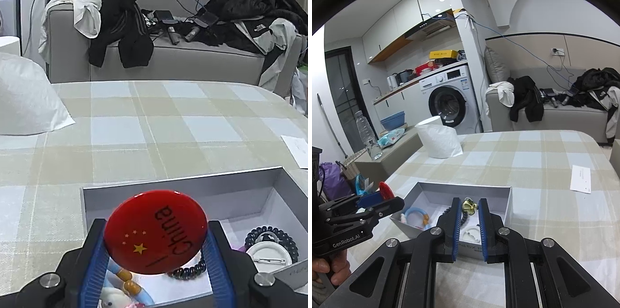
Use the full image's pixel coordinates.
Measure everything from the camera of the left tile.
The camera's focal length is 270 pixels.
how wide the red badge located at (155, 232) is (centimetres)?
Answer:
approximately 4.1 cm
